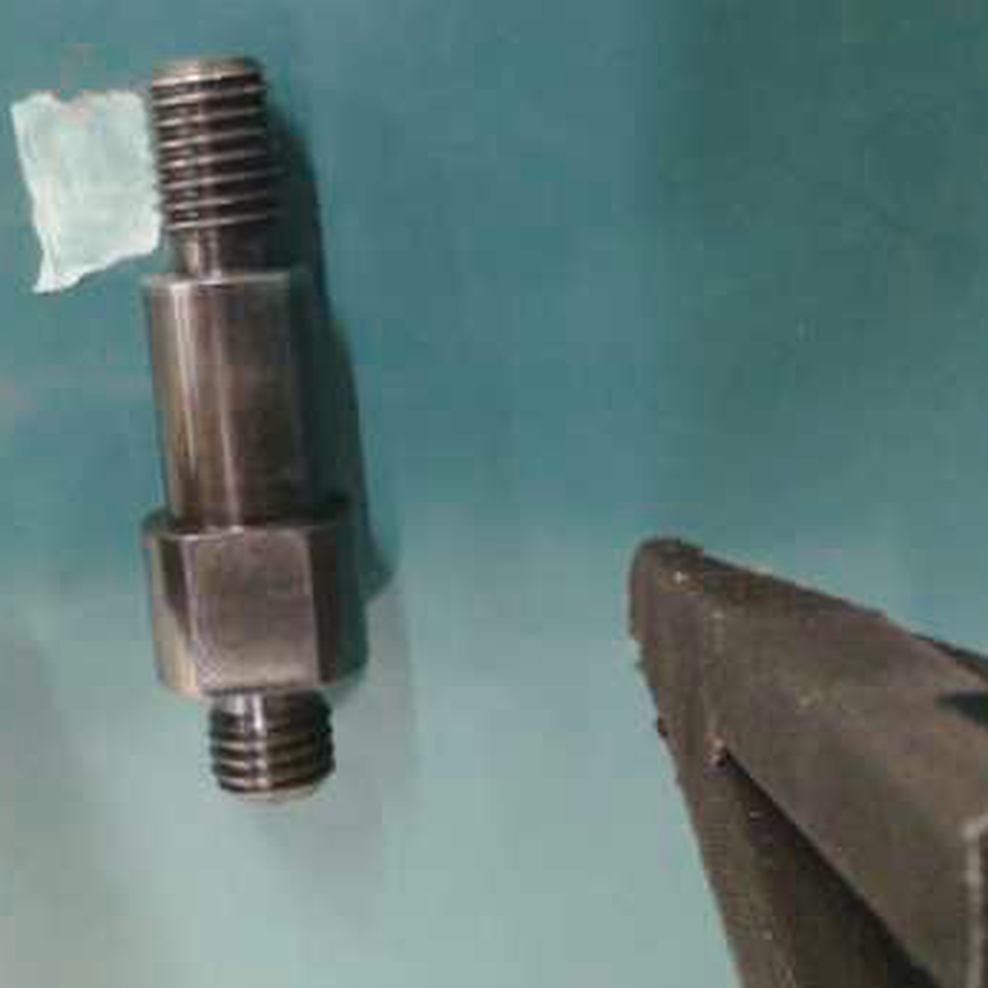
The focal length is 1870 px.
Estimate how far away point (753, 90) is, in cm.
17.1
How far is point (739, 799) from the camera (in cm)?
13.6
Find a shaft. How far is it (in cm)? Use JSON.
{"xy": [236, 429], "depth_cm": 16.6}
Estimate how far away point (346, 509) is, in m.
0.172
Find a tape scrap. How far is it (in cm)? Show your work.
Position in the image: (84, 185)
Edge pixels: (77, 96), (100, 272)
Size in pixels = √((100 − 77)² + (272 − 96)²) = 177 px
True size ≈ 1.6 cm
Depth = focal length × true size / size in pixels = 1870 × 1.6 / 177 = 16.9 cm
